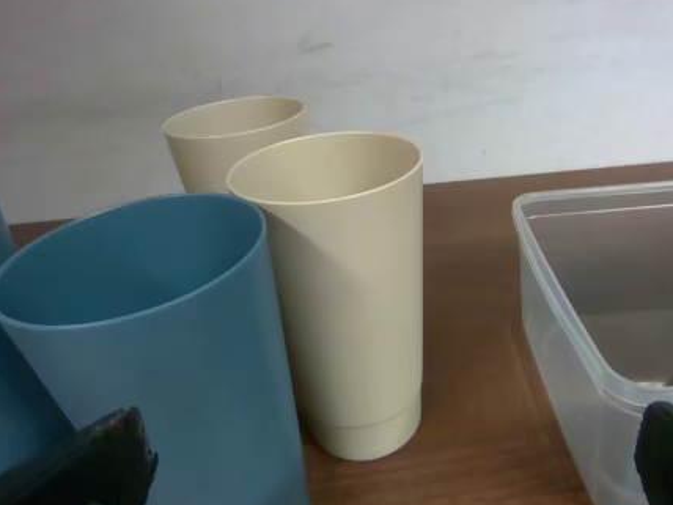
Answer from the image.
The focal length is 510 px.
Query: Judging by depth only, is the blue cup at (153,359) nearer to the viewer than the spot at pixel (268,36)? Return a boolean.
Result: True
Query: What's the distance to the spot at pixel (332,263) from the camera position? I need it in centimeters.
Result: 21 centimeters
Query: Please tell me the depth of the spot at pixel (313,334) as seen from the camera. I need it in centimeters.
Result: 24 centimeters
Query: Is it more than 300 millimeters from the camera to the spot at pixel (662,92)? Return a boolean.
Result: True
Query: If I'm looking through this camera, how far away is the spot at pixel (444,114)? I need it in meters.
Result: 0.58 meters
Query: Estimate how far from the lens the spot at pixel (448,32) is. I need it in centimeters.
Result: 54 centimeters
